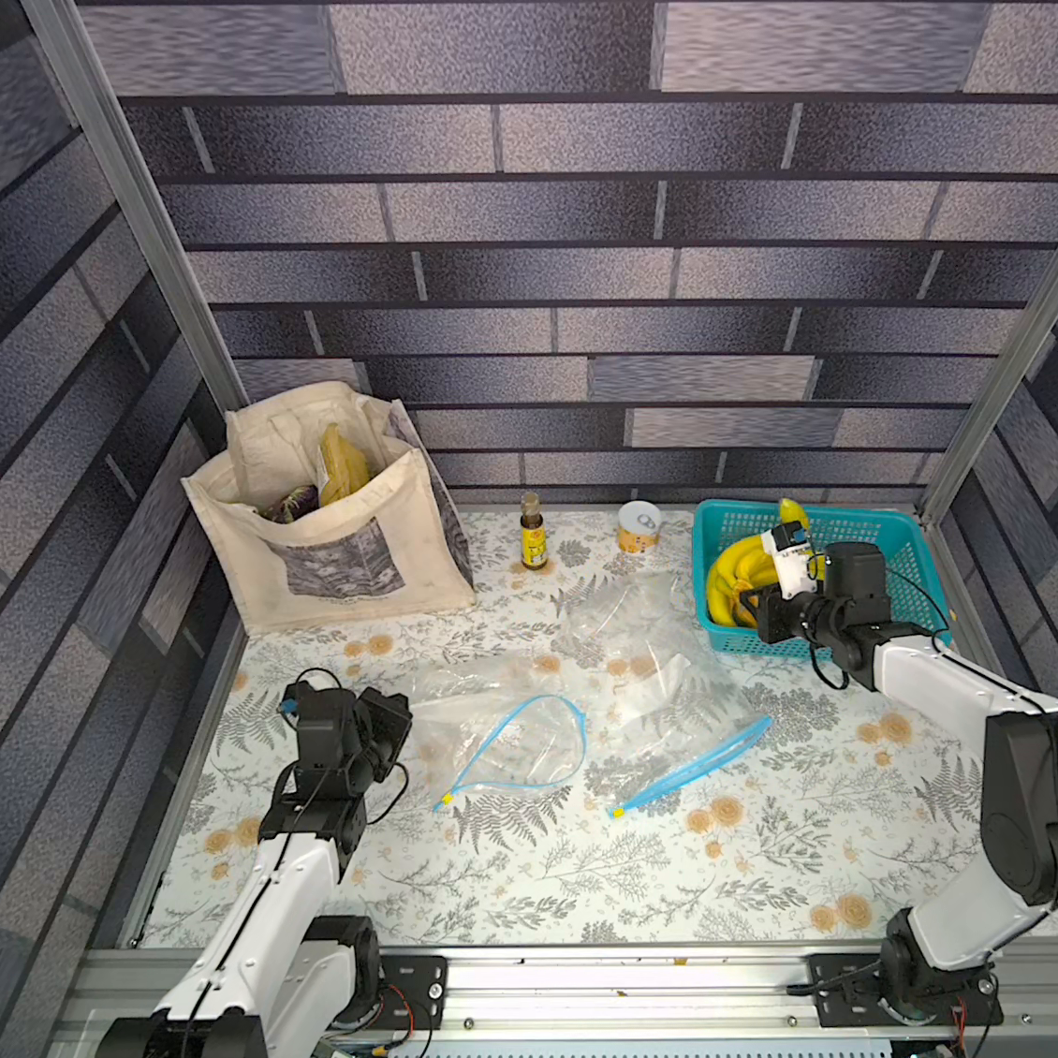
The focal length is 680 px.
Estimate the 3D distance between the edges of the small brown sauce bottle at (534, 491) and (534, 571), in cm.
15.1
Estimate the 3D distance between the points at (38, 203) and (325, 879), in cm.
73.7
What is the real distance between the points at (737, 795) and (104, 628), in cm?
81.2
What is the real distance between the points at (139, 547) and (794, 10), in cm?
98.6
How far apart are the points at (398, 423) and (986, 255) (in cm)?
84.1
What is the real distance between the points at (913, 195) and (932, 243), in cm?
7.3
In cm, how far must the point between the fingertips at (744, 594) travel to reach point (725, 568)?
5.2
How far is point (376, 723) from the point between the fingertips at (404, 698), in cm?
10.4
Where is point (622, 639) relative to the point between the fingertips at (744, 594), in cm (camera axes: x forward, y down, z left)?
10.0, 7.4, 16.4
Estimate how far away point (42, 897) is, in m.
0.711
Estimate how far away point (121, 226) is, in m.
0.838
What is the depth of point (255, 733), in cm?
95.7
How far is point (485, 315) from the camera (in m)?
0.987
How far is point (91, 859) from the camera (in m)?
0.784
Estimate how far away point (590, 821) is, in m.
0.878
